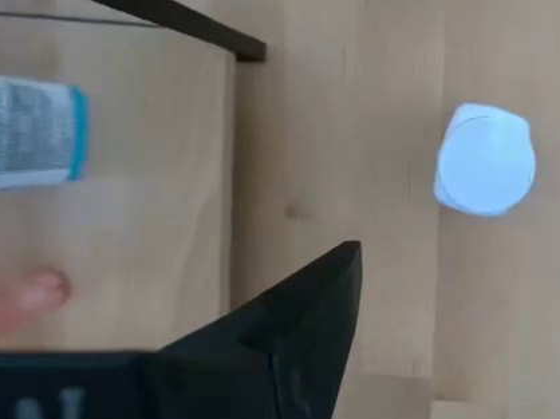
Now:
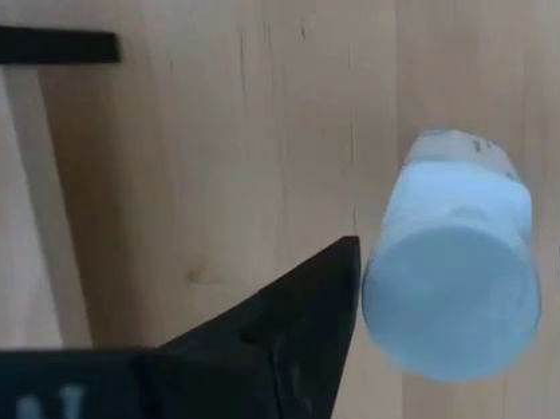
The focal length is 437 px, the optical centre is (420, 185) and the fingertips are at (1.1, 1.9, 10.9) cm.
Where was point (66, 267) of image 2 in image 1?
[228, 192]
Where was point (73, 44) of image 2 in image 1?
[250, 45]
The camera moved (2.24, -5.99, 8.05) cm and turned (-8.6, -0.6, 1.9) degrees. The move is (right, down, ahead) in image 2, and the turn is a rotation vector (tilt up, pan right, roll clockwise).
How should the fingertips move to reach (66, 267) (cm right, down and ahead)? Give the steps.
Match in image 1: (228, 192)
Lens distortion: small
Without the rotation = (228, 192) rotated by (8.6, 0.6, -1.9) degrees = (231, 133)
Parallax in x = 231 - 66 = 165 px
Pixels from centre = 231 - 420 = -189 px
Depth = (focal length × move right - pixels from centre × move ahead) / parallax = (437 × 2.24 - (-189) × 8.05) / 165 = (978.88 - (-1521.45)) / 165 = 2500.33 / 165 = 15.2 cm
Right of the camera ≈ -12.5 cm
Down from the camera ≈ 2.9 cm
From the fingertips = (right, down, depth) - fingertips = (-12.5, 2.9, 15.2) - (1.1, 1.9, 10.9) = (-13.6, 1.0, 4.3) cm
If I closed now, would that point be between the fingertips? no
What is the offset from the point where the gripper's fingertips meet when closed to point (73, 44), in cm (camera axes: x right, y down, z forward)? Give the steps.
Match in image 1: (250, 45)
Lens distortion: small
Without the rotation = (250, 45) rotated by (8.6, 0.6, -1.9) degrees = (239, -25)
Parallax in x = 239 - 73 = 166 px
Pixels from centre = 239 - 420 = -181 px
Depth = (focal length × move right - pixels from centre × move ahead) / parallax = (437 × 2.24 - (-181) × 8.05) / 166 = (978.88 - (-1457.05)) / 166 = 2435.93 / 166 = 14.7 cm
Right of the camera ≈ -11.9 cm
Down from the camera ≈ -4.8 cm
From the fingertips = (right, down, depth) - fingertips = (-11.9, -4.8, 14.7) - (1.1, 1.9, 10.9) = (-13.0, -6.7, 3.8) cm
If I closed now, would that point be between the fingertips? no
